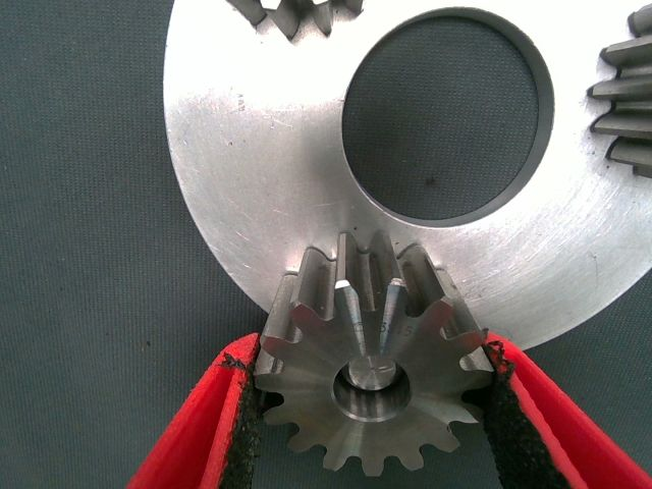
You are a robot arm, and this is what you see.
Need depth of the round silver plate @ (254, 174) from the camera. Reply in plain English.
The round silver plate @ (254, 174) is at a depth of 9.7 centimeters.
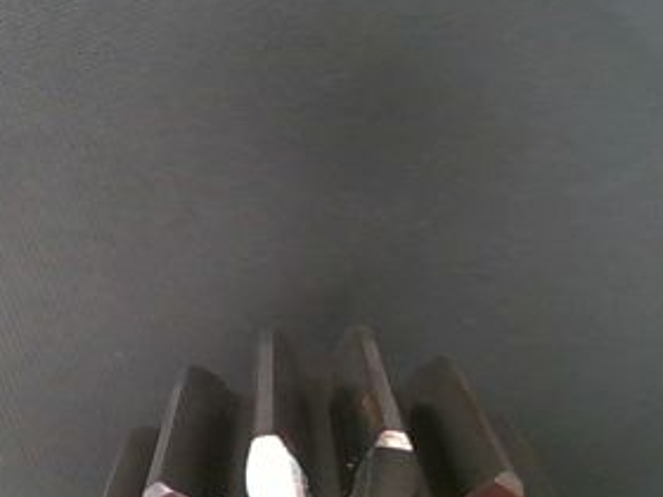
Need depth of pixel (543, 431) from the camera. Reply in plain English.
Pixel (543, 431) is at a depth of 16.5 centimeters.
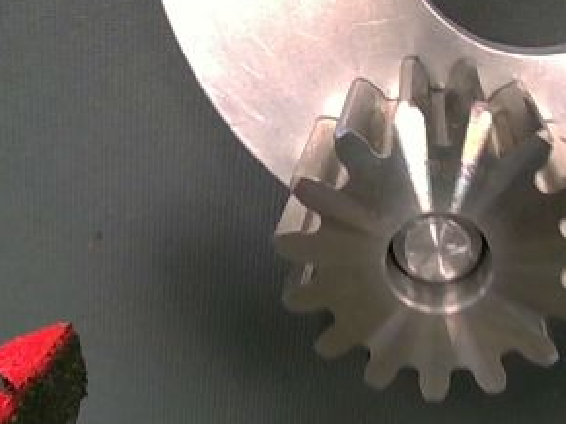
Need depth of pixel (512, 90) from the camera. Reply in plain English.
Pixel (512, 90) is at a depth of 12.1 centimeters.
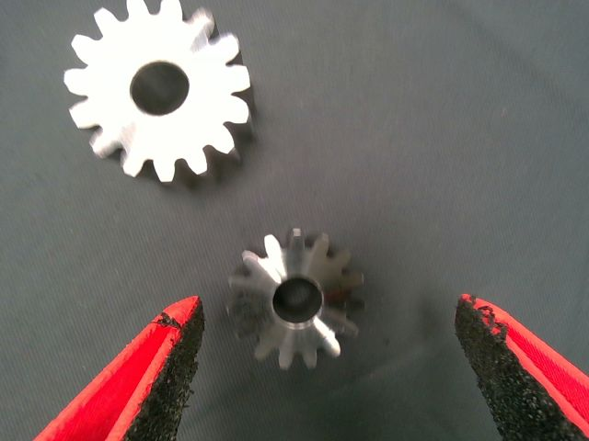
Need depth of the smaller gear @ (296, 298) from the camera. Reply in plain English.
The smaller gear @ (296, 298) is at a depth of 11.8 centimeters.
